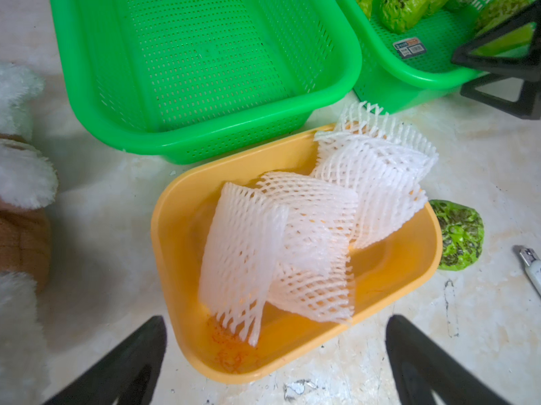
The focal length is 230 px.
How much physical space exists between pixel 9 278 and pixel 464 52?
0.451 metres

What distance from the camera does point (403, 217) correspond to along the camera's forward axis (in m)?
0.188

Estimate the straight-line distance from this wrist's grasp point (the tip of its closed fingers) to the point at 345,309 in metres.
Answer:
0.102

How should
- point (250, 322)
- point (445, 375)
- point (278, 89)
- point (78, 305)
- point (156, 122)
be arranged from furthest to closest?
point (278, 89) > point (156, 122) > point (78, 305) > point (250, 322) > point (445, 375)

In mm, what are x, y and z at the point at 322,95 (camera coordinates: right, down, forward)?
(48, -92, 205)

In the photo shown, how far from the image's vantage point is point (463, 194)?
302 millimetres

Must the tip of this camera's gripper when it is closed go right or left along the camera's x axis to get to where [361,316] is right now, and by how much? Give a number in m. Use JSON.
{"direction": "right", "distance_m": 0.070}

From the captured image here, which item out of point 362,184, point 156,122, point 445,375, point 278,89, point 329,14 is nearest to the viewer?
point 445,375

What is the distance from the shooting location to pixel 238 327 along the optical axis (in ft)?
0.597

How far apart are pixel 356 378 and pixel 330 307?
0.343 feet

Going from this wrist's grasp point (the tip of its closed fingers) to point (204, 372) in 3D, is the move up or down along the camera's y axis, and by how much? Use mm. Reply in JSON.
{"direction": "down", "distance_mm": 60}

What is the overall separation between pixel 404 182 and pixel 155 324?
19.5cm

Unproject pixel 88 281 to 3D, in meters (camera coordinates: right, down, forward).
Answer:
(-0.178, 0.073, 0.228)

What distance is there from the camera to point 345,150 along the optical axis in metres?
0.199

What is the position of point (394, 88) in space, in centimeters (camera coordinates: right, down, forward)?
(14.7, -12.8, 26.7)

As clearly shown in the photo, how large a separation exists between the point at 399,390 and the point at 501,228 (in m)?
0.329

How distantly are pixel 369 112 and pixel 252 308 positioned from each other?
0.636 feet

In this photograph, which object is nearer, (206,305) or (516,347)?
(206,305)

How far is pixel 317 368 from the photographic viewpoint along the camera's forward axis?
8.81 inches

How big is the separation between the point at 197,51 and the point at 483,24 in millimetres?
441

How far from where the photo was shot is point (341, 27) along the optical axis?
23.6cm

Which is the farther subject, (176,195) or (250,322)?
(176,195)

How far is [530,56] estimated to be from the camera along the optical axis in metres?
0.195

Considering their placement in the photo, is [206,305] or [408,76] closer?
[206,305]

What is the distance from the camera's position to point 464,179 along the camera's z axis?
309 millimetres

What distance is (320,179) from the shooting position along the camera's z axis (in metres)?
0.218

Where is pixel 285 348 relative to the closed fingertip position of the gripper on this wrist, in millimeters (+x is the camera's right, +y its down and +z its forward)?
(9, 55, 80)
